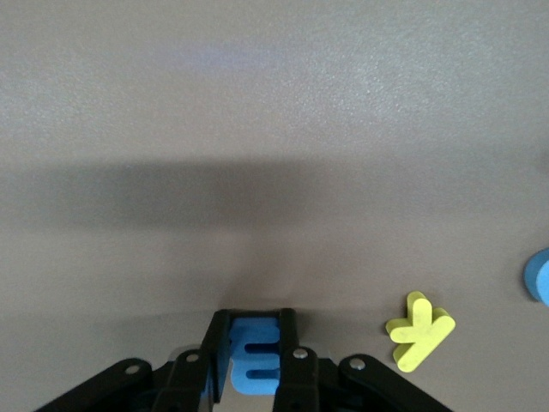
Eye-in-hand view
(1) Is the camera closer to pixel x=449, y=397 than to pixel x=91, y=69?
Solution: nope
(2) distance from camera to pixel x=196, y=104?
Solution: 0.134 m
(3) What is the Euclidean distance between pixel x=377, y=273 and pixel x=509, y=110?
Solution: 0.083 m
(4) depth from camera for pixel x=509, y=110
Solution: 0.129 m
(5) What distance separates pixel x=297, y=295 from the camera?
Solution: 0.149 m
